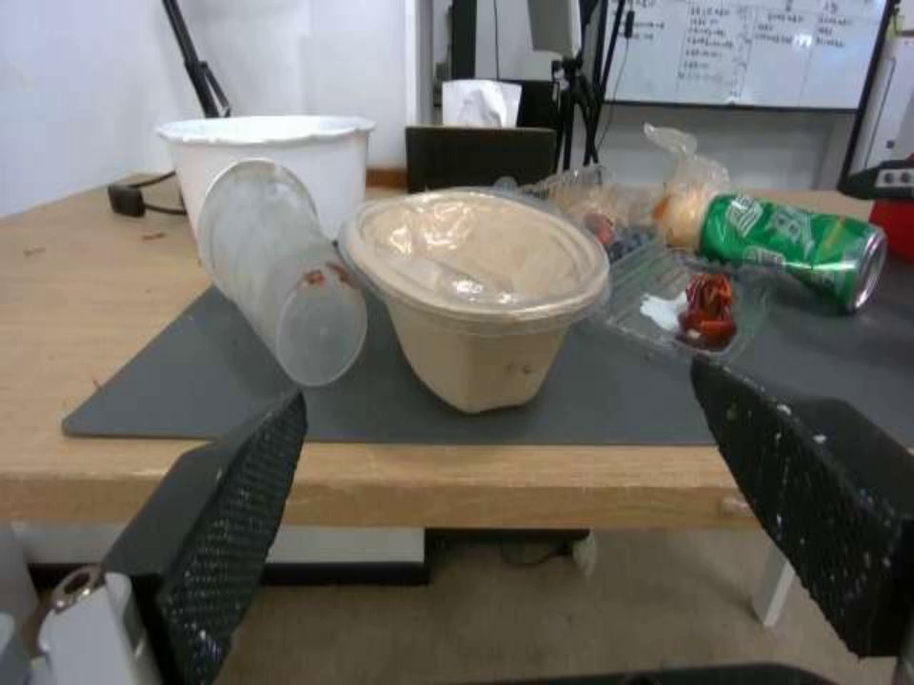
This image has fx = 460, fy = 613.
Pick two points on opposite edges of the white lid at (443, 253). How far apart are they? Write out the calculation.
Physical span ≈ 15.7 cm
Edges: (345, 230), (606, 291)
Span in pixels = √((606 − 345)² + (291 − 230)²) = 268 px
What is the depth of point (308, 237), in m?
0.30
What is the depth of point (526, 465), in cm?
25.8
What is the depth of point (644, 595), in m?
1.16
